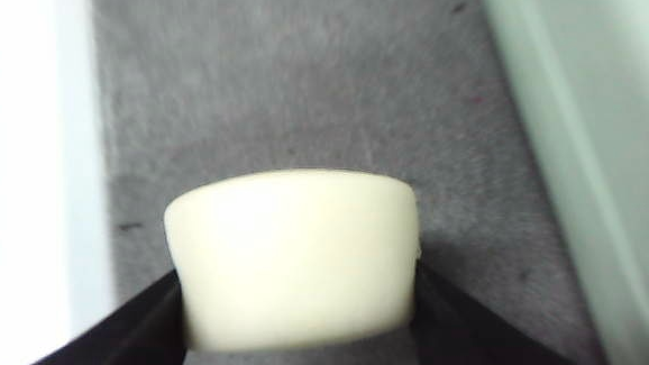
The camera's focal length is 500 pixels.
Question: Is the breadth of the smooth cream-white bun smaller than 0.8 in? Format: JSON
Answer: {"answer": false}

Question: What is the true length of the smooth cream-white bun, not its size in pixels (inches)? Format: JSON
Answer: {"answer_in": 2.0}

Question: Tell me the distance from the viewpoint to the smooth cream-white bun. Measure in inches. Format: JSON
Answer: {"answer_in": 3.7}

